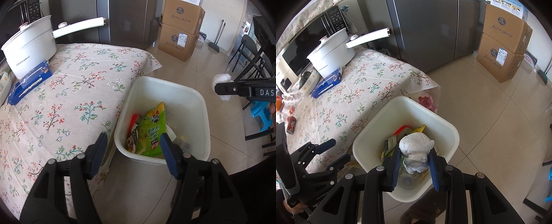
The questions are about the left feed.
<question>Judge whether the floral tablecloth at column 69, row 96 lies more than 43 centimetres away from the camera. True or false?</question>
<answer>false</answer>
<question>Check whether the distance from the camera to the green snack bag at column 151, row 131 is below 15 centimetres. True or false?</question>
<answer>false</answer>
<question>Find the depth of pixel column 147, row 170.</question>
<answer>About 38.8 centimetres from the camera.</answer>
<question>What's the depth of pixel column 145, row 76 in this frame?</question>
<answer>Somewhere near 29.6 centimetres.</answer>
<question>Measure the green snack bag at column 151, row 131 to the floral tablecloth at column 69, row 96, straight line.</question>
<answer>My estimate is 24.3 centimetres.</answer>
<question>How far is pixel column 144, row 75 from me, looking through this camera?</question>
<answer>About 32.1 centimetres from the camera.</answer>
